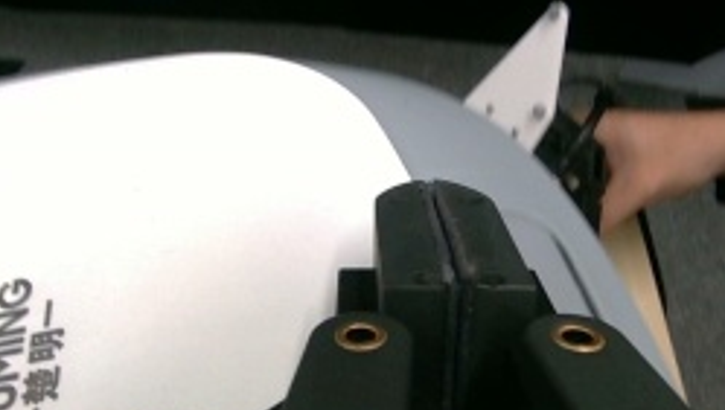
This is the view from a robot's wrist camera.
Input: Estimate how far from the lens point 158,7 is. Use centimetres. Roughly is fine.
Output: Point 158,7 is at a depth of 147 centimetres.
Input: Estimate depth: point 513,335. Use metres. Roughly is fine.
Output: The depth of point 513,335 is 0.08 metres.
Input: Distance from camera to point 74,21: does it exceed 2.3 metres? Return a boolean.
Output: False
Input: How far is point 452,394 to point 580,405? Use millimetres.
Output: Point 580,405 lies at a distance from point 452,394 of about 24 millimetres.
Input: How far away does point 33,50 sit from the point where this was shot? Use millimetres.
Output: The camera is separated from point 33,50 by 1606 millimetres.
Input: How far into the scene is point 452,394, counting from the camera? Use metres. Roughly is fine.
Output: Point 452,394 appears at a camera distance of 0.08 metres.
